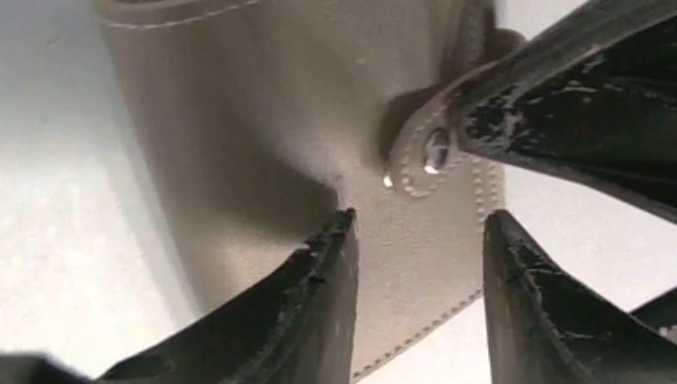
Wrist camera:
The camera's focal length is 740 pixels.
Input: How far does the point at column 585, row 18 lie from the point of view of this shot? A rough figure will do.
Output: 0.13 m
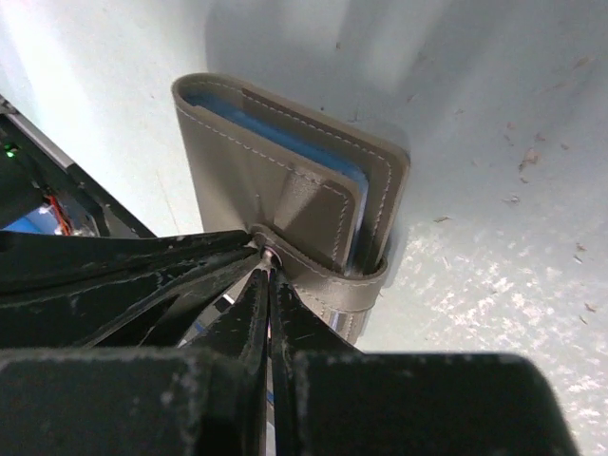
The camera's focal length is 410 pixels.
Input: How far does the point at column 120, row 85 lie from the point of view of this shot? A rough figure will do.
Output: 0.18 m
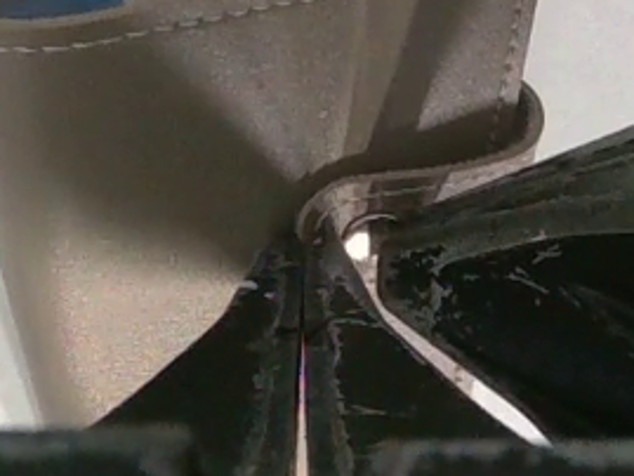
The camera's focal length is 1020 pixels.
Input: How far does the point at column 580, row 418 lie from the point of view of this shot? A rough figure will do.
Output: 0.12 m
